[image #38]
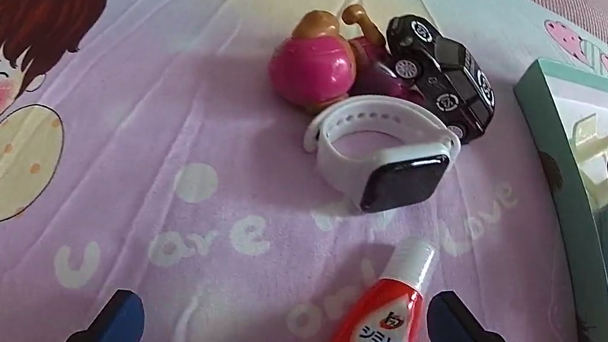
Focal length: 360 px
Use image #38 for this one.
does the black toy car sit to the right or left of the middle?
right
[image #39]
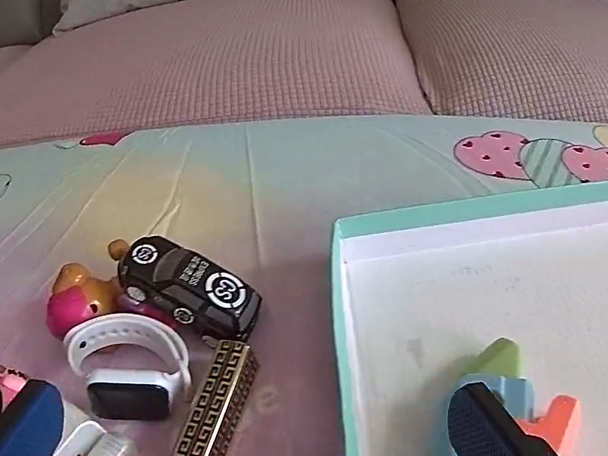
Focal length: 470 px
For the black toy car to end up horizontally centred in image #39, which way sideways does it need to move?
right
